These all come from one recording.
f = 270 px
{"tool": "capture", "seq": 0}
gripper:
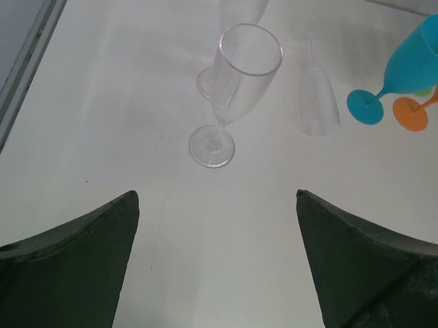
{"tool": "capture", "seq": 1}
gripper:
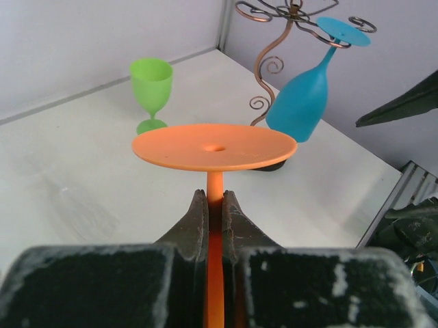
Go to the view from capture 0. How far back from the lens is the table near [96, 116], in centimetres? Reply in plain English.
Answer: Looks like 39.3 cm.
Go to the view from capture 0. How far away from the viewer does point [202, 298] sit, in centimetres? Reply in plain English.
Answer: Around 33.8 cm.
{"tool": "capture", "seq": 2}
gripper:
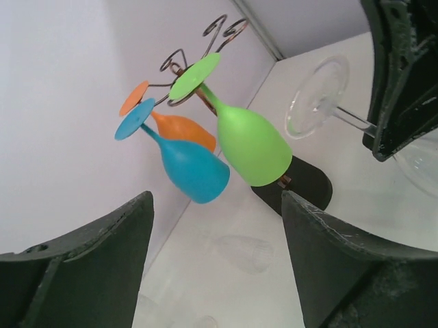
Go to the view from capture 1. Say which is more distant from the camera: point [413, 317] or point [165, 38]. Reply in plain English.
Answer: The farther one is point [165, 38].
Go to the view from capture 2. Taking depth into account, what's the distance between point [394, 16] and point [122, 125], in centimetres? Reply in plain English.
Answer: They're about 32.3 cm apart.
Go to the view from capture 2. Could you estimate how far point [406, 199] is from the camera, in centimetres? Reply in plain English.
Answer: Approximately 39.6 cm.
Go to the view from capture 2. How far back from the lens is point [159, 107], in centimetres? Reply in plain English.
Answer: The camera is 77.8 cm from point [159, 107].
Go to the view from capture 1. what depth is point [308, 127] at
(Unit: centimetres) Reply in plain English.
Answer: I'd estimate 42.6 cm.
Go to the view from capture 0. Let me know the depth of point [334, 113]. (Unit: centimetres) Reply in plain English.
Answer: Approximately 47.4 cm.
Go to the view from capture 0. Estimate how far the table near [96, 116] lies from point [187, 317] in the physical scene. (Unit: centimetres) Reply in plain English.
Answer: 30.5 cm or so.
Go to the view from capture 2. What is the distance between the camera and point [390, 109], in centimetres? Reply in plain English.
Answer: 19.6 cm, roughly.
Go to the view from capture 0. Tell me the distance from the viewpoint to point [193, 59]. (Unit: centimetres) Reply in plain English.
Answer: I'd say 45.9 cm.
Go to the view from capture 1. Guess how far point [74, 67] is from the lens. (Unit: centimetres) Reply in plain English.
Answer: I'd say 65.4 cm.
